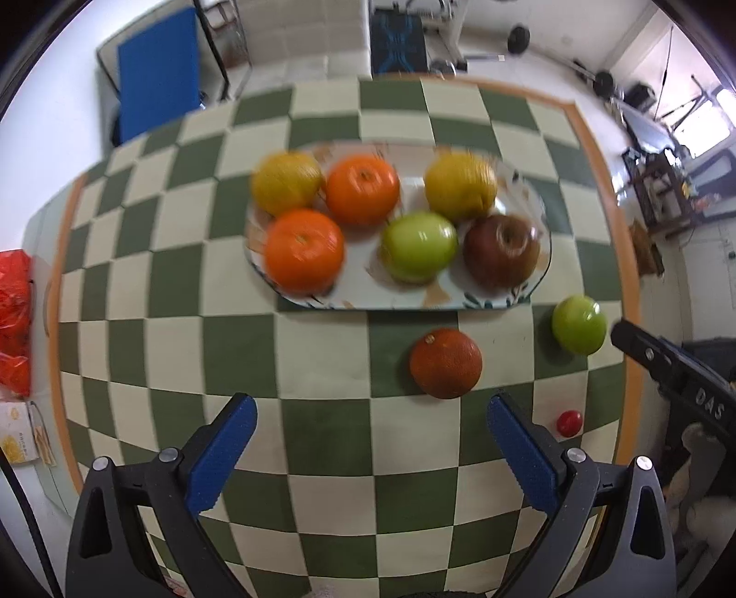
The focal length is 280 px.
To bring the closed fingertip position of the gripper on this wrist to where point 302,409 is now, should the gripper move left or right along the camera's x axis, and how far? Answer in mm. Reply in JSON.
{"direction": "left", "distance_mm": 57}

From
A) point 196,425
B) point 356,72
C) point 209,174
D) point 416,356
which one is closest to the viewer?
point 416,356

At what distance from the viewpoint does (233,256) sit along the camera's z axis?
23.8 centimetres

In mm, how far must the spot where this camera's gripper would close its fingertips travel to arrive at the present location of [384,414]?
110

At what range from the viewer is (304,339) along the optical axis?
0.23 metres

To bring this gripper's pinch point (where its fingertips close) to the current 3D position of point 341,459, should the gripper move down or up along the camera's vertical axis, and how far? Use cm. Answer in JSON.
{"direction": "down", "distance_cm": 9.4}

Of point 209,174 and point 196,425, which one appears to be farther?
point 209,174

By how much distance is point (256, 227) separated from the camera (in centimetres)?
21.5

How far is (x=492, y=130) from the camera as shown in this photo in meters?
0.26

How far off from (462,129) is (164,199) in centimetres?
35.1

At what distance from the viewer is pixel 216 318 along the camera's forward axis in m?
0.23

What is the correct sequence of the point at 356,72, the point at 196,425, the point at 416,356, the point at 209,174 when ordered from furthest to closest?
the point at 356,72
the point at 209,174
the point at 196,425
the point at 416,356

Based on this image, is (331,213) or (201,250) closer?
(331,213)

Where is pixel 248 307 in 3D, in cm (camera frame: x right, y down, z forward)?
(-10.7, -0.4, 23.4)

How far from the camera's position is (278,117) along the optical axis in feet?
0.84

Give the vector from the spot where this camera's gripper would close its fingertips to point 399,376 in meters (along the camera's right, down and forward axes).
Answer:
(0.025, 0.018, 0.101)

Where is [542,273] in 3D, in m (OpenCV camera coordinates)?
(0.151, -0.034, 0.214)

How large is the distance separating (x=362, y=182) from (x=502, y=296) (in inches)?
5.62

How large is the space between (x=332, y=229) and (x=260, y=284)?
0.294 feet

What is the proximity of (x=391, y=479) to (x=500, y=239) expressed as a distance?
0.719 feet

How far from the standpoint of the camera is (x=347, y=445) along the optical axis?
0.734 ft

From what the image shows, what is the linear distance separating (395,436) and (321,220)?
0.605 ft

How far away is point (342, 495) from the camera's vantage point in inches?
8.61

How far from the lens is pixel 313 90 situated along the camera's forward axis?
26.0 cm

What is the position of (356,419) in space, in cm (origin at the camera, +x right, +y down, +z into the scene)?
(-1.2, 9.1, 22.6)

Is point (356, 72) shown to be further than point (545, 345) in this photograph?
Yes

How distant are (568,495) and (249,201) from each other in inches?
11.92
